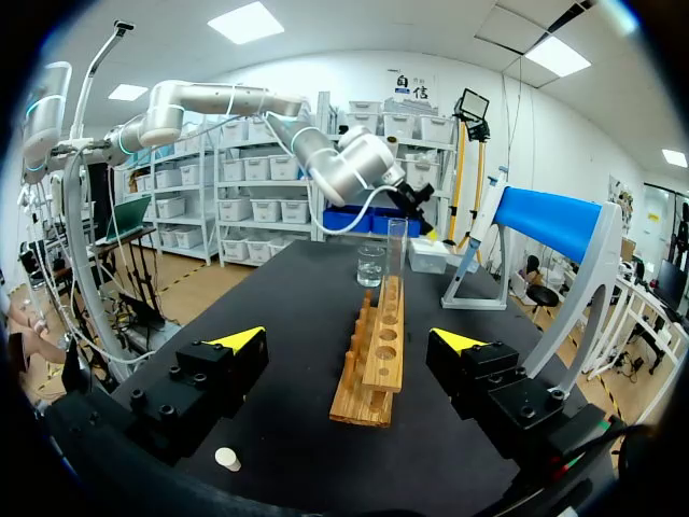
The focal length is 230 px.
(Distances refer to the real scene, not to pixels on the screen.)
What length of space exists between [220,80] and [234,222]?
2.24m

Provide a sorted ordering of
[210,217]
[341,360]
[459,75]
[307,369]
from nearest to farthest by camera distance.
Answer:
[307,369]
[341,360]
[459,75]
[210,217]

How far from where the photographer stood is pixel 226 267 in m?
2.35

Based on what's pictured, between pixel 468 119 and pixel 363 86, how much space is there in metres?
1.26

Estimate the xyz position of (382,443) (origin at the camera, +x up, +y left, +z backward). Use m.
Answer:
(-0.203, -0.036, -0.176)

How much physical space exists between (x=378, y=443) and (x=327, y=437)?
0.05 metres

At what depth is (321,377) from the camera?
0.890ft

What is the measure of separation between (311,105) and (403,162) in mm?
1339

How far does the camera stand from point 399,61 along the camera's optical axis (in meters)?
1.85

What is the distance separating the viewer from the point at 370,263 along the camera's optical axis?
0.52 metres

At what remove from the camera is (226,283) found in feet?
6.57

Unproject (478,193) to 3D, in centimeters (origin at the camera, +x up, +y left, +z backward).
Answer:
(54.4, -119.4, -180.3)

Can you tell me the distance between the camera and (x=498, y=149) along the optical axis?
6.511ft

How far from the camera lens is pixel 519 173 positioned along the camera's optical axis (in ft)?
6.66

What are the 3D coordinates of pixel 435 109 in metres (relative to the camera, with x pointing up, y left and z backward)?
(1.548, -0.936, -1.979)

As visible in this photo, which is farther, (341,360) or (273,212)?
(273,212)

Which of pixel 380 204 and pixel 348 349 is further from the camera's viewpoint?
pixel 380 204

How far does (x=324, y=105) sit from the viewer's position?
169.0 centimetres

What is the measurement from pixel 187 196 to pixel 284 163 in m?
2.02

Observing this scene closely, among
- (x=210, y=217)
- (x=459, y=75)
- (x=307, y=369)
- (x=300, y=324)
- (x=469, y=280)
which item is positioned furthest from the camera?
(x=210, y=217)

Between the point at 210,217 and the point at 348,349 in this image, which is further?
the point at 210,217

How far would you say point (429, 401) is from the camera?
22.9 cm

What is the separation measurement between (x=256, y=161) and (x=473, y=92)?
2.01 m
